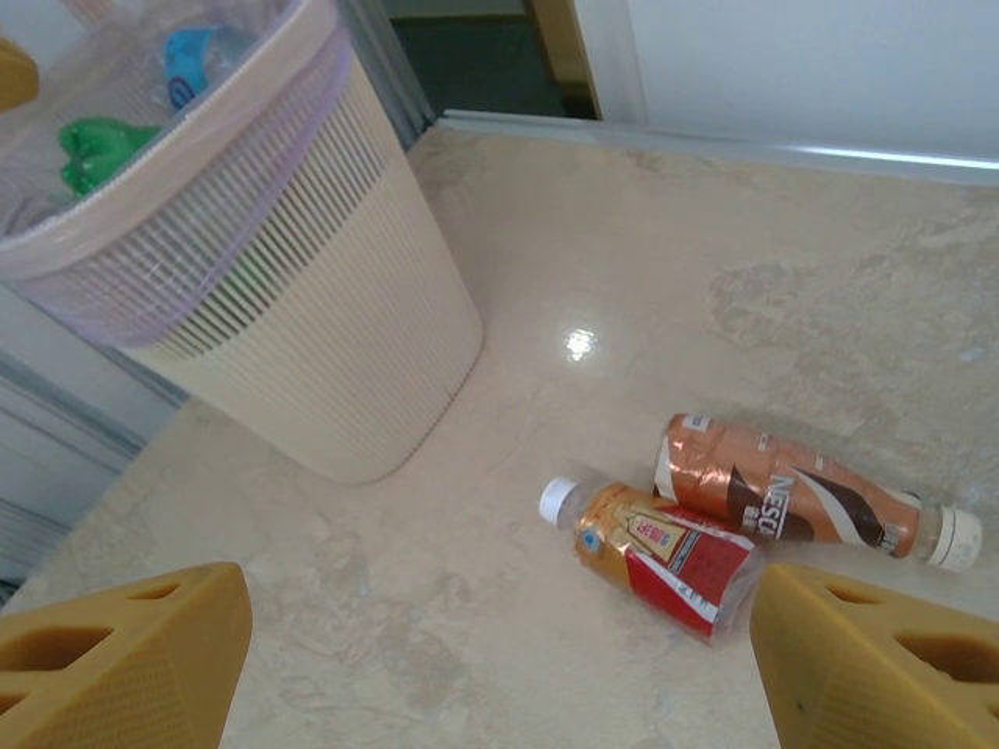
The along-axis distance from the fingertips to the red label located at x=671, y=559 works out to 18.1 centimeters.
The along-axis distance from the fingertips to the brown label located at x=781, y=500 works out to 20.0 centimeters.
In this image, the red label located at x=671, y=559 sits on the gripper's right.
